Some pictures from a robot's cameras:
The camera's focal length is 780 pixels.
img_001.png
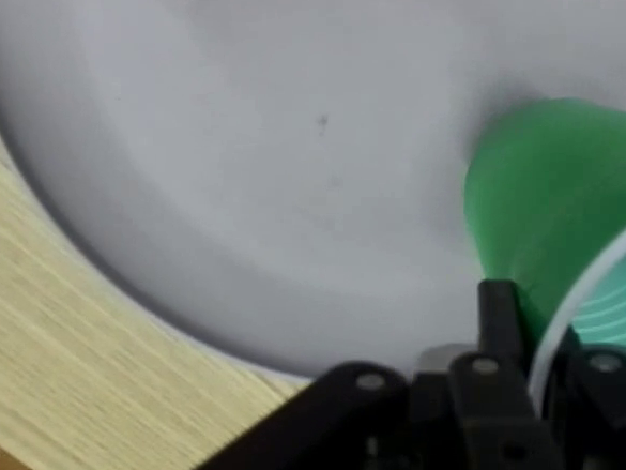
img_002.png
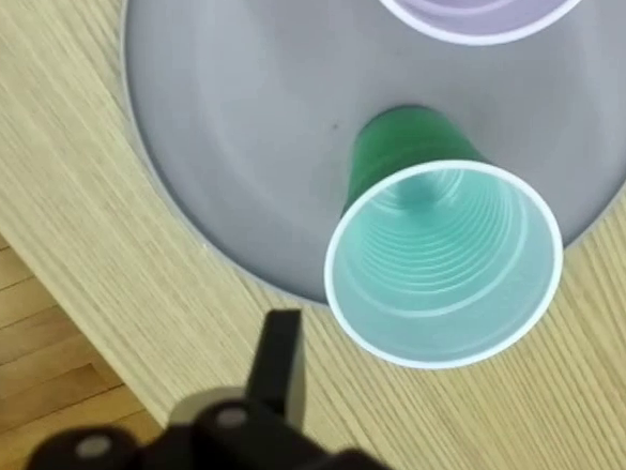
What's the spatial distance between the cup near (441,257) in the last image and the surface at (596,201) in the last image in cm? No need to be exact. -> Approx. 10 cm.
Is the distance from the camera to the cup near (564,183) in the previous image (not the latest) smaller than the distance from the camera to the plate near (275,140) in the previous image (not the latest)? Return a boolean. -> True
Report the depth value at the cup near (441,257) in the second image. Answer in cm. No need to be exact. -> Approx. 37 cm.
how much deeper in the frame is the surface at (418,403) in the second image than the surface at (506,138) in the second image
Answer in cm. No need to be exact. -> Approx. 7 cm.
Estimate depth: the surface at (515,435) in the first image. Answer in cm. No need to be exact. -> Approx. 10 cm.
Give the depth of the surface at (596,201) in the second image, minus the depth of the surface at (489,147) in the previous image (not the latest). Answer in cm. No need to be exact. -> 16 cm.
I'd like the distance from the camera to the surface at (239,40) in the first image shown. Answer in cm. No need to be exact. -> Approx. 25 cm.
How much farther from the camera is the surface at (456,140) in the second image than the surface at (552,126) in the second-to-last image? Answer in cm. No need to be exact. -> 10 cm.
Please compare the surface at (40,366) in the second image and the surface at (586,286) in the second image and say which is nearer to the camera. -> The surface at (586,286) in the second image.
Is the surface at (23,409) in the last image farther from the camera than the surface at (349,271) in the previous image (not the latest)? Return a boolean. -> True
